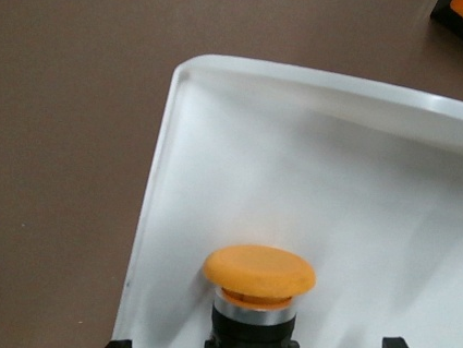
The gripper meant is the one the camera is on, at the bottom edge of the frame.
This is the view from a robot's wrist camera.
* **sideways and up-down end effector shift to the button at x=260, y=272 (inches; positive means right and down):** (0.1, -1.4)
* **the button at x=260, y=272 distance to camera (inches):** 5.6
